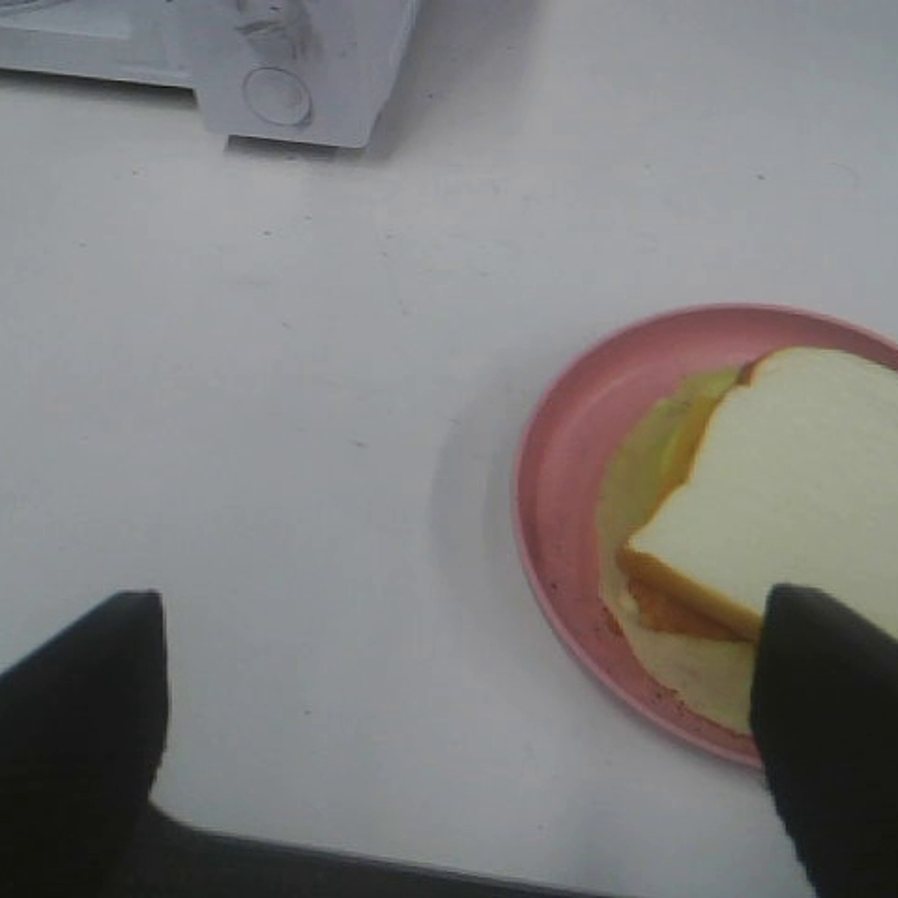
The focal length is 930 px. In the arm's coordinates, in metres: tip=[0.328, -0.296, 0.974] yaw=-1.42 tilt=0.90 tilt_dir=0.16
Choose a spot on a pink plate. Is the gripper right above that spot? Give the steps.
Pink plate: pixel (575, 468)
Going straight down, the gripper lands at: (447, 853)
Gap right in the picture ~ 0.056 m
Gap up in the picture ~ 0.152 m
Picture right, in the arm's axes = (cos(yaw), sin(yaw)) = (cos(-1.42), sin(-1.42)) = (0.150, -0.989)
Picture up, in the arm's axes = (-sin(yaw), cos(yaw)) = (0.989, 0.150)
Move = gap right * picture right + gap up * picture up = 0.056 * (0.150, -0.989) + 0.152 * (0.989, 0.150) = (0.159, -0.033) m
Target = tip + move = (0.328, -0.296) + (0.159, -0.033) = (0.487, -0.329) m
Distance to move = sqrt(0.159**2 + (-0.033)**2) = 0.162 m
Lined up (within 0.02 m)? 0.162 >= 0.02, so no
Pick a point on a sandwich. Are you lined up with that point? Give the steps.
Sandwich: pixel (827, 496)
Going straight down, the gripper lands at: (447, 853)
Gap right in the picture ~ 0.141 m
Gap up in the picture ~ 0.117 m
Picture right, in the arm's axes = (cos(yaw), sin(yaw)) = (cos(-1.42), sin(-1.42)) = (0.150, -0.989)
Picture up, in the arm's axes = (-sin(yaw), cos(yaw)) = (0.989, 0.150)
Move = gap right * picture right + gap up * picture up = 0.141 * (0.150, -0.989) + 0.117 * (0.989, 0.150) = (0.137, -0.122) m
Target = tip + move = (0.328, -0.296) + (0.137, -0.122) = (0.465, -0.418) m
Distance to move = sqrt(0.137**2 + (-0.122)**2) = 0.183 m
Lined up (within 0.02 m)? 0.183 >= 0.02, so no
